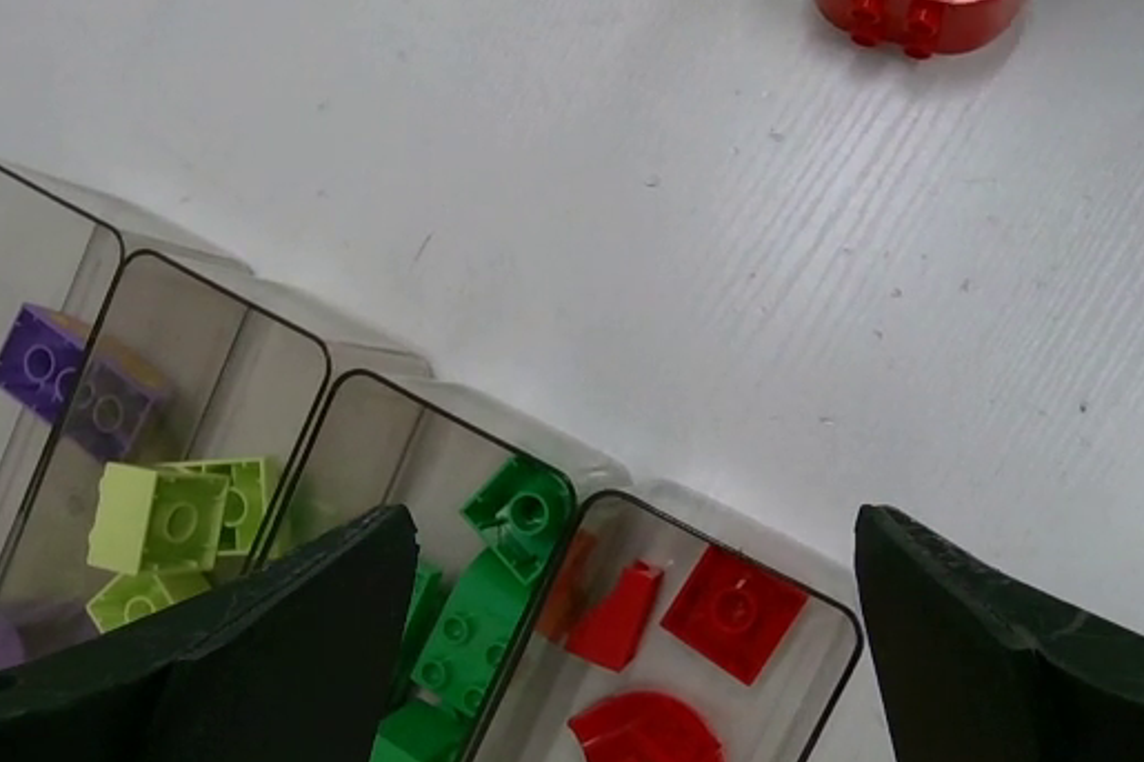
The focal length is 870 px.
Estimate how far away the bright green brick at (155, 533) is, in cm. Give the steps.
True size ≈ 3.0 cm
Endpoints: (151, 570), (163, 471)
Size in the image = √((163 − 151)² + (570 − 471)²) = 100 px
Distance from the camera = focal length × true size / size in the image = 870 × 3.0 / 100 = 26.1 cm
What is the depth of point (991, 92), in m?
0.253
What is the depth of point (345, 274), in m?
0.300
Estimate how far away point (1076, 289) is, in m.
0.248
